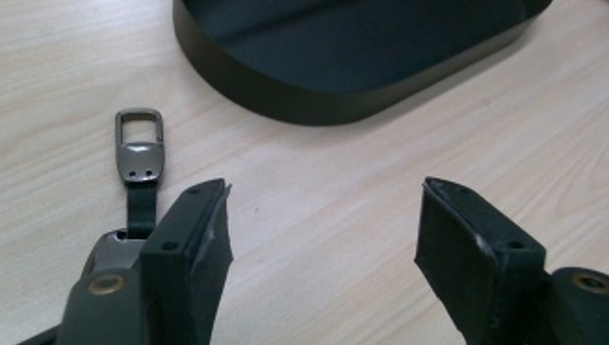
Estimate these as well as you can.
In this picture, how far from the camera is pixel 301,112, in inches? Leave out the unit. 8.2
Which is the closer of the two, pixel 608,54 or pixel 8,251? pixel 8,251
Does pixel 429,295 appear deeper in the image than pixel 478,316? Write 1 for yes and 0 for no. 1
